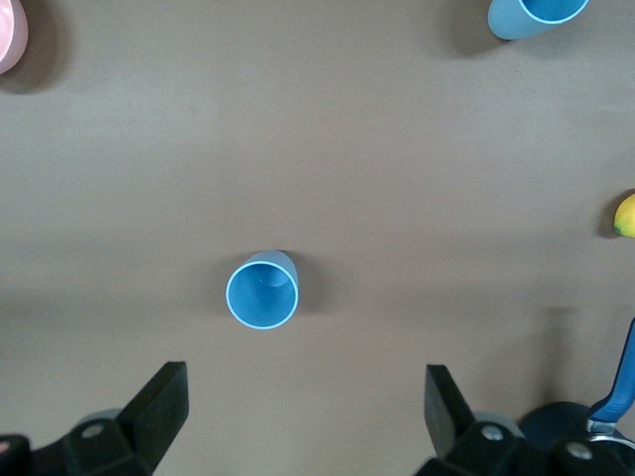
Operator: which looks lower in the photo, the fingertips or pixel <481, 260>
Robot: the fingertips
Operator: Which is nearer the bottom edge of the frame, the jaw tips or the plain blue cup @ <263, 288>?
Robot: the jaw tips
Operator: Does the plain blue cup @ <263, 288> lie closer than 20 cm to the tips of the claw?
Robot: no
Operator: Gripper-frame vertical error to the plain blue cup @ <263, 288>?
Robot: down 6.3 cm
